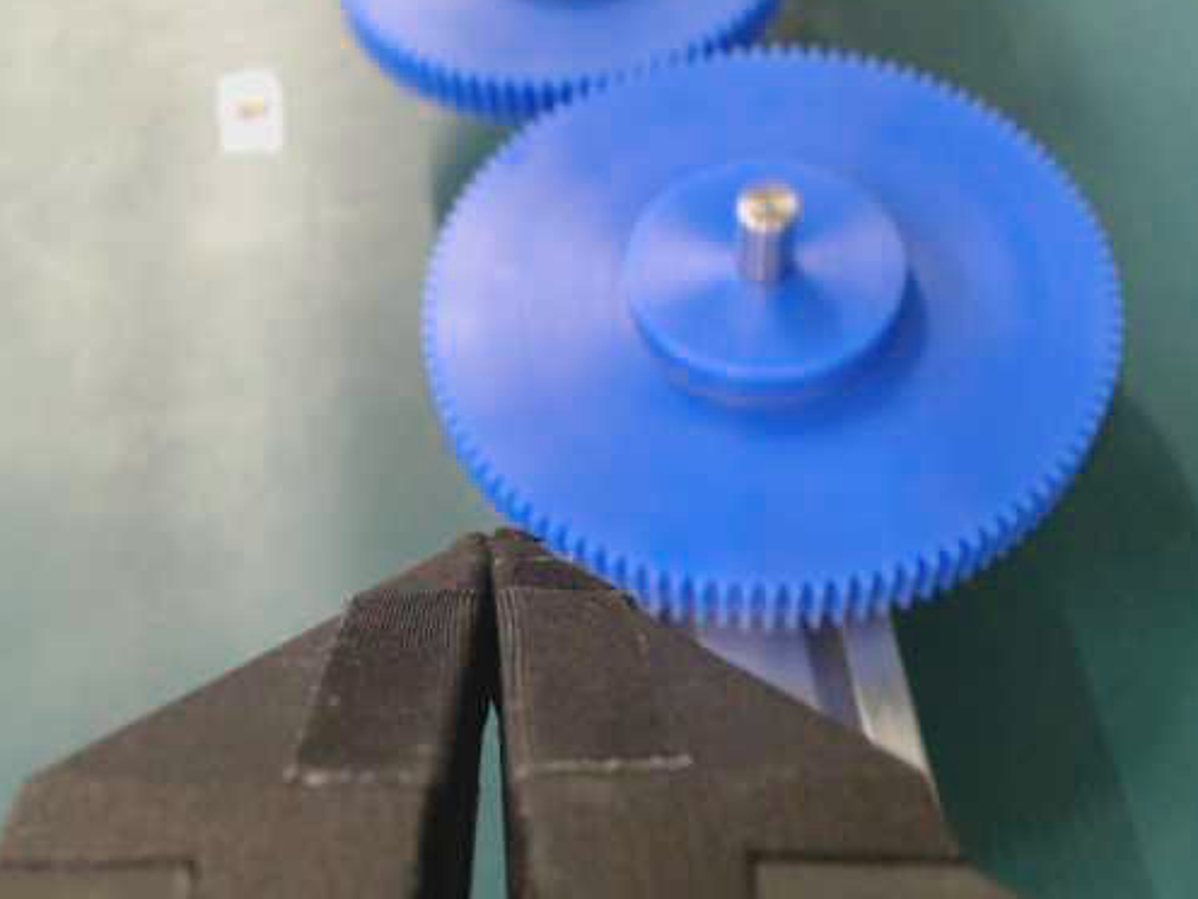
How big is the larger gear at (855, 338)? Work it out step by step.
True size ≈ 14.8 cm
Endpoints: (423, 338), (1119, 338)
Size in the image = 1119 − 423 = 696 px
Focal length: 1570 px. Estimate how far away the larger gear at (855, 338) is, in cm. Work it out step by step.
Depth = focal length × true size / size in the image = 1570 × 14.8 / 696 = 33.4 cm
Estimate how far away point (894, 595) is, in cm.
31.7
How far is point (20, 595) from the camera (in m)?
0.389
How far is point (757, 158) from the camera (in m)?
0.364
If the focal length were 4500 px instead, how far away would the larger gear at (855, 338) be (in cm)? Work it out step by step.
Depth = focal length × true size / size in the image = 4500 × 14.8 / 696 = 95.7 cm
